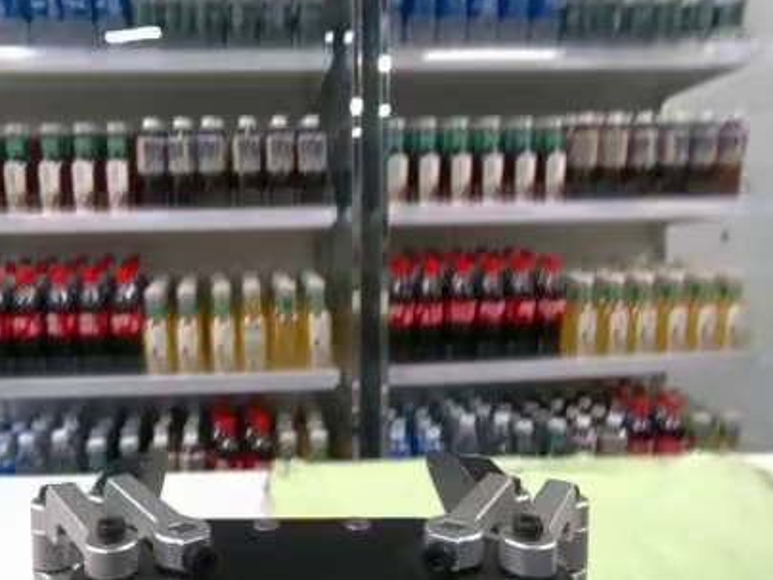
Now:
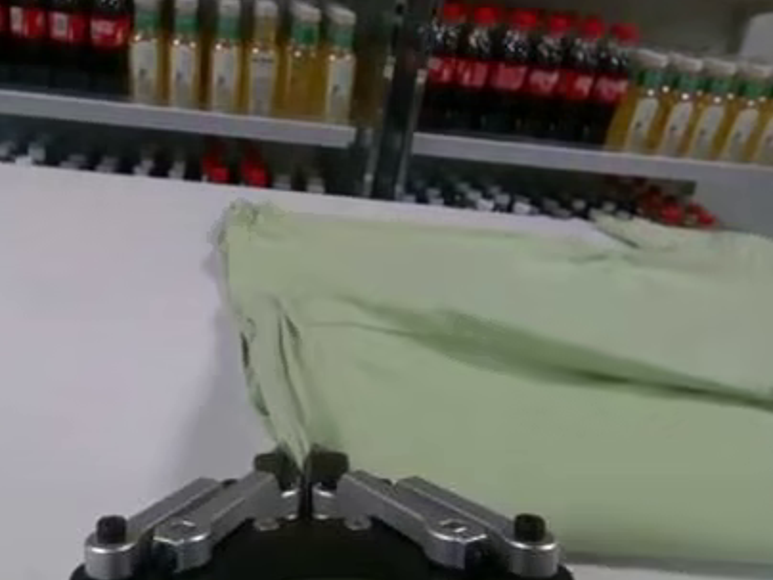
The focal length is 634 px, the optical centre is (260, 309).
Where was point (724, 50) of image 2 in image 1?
[652, 255]
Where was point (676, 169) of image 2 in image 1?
[630, 365]
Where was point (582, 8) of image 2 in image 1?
[518, 240]
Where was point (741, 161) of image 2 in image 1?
[687, 351]
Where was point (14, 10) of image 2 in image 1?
[50, 316]
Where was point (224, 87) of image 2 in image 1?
[224, 353]
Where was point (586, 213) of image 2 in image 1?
[564, 412]
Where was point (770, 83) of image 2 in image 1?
[688, 284]
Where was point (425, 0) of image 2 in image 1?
[375, 269]
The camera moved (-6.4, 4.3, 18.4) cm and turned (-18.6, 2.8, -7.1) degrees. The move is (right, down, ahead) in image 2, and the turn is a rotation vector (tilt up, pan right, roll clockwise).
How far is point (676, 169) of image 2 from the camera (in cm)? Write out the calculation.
In image 1: (630, 365)
Lens distortion: small
Without the rotation = (630, 365) rotated by (18.6, -2.8, 7.1) degrees = (597, 202)
Disparity in x = 597 - 676 = -79 px
Pixels from centre = 597 - 260 = 337 px
Depth = (focal length × move right - pixels from centre × move ahead) / disparity = (634 × (-6.4) - 337 × 18.4) / (-79) = (-4057.6 - 6200.8) / (-79) = -10258.4 / (-79) = 129.9 cm
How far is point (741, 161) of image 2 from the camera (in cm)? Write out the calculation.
In image 1: (687, 351)
Lens distortion: small
Without the rotation = (687, 351) rotated by (18.6, -2.8, 7.1) degrees = (655, 195)
Disparity in x = 655 - 741 = -86 px
Pixels from centre = 655 - 260 = 395 px
Depth = (focal length × move right - pixels from centre × move ahead) / disparity = (634 × (-6.4) - 395 × 18.4) / (-86) = (-4057.6 - 7268) / (-86) = -11325.6 / (-86) = 131.7 cm
